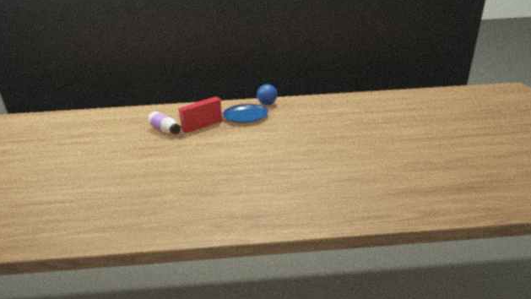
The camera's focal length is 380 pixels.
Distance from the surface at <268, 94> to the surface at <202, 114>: 9 in
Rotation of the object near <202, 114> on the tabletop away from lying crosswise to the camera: 38 degrees
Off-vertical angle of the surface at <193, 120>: 0 degrees
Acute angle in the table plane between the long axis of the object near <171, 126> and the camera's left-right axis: 43 degrees
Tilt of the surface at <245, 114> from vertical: 90 degrees
